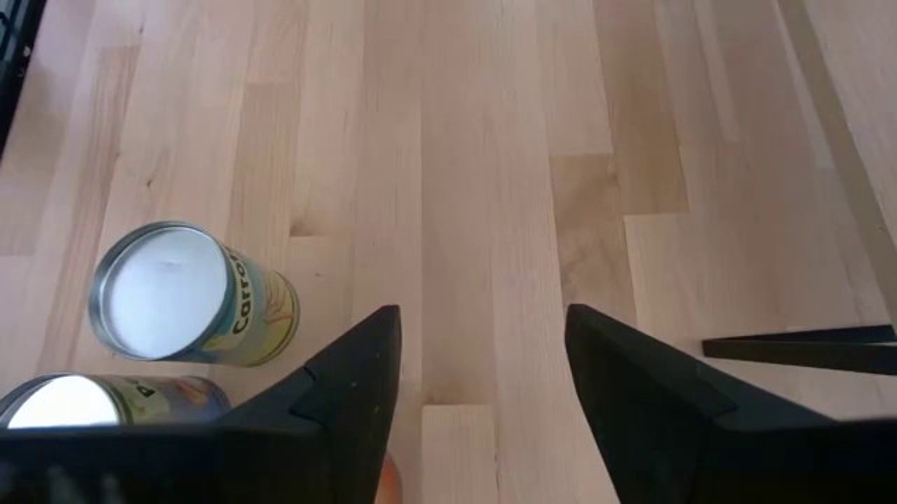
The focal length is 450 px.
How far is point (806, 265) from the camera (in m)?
0.300
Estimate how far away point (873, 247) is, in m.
0.163
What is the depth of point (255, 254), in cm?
31.9
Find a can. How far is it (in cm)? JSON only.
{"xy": [188, 303], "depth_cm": 21.4}
